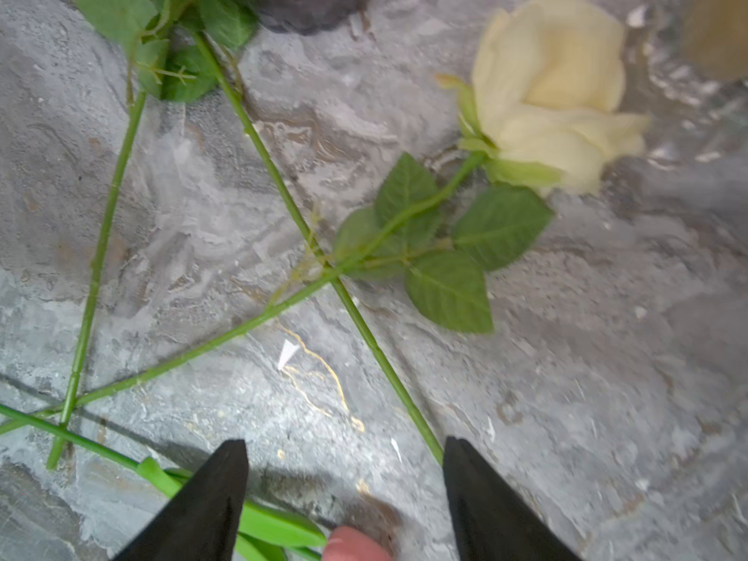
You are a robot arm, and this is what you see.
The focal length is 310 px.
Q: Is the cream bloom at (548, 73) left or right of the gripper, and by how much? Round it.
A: right 8 cm
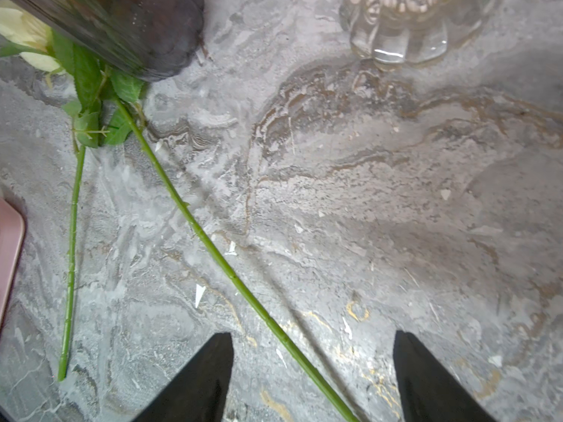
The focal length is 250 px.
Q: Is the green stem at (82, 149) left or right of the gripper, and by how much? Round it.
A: left 24 cm
